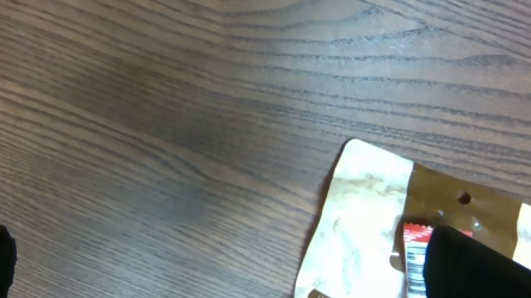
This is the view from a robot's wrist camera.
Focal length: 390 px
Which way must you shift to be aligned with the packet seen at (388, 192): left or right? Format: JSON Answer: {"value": "right"}
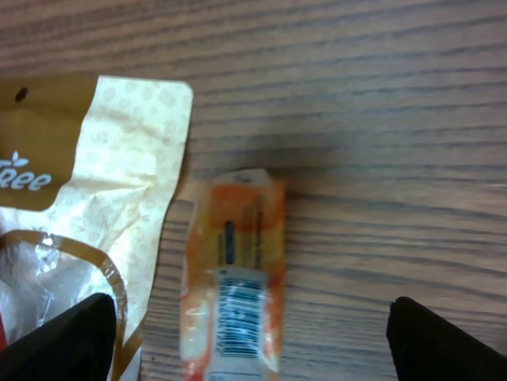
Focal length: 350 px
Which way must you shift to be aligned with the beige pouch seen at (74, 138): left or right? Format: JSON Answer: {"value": "left"}
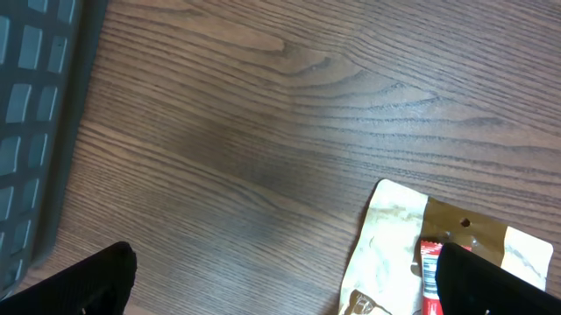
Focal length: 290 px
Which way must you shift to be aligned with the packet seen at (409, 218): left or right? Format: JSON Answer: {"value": "right"}
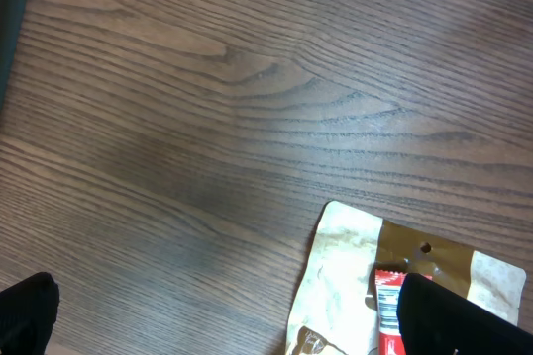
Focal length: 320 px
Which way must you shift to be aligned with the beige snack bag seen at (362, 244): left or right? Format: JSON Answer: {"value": "right"}
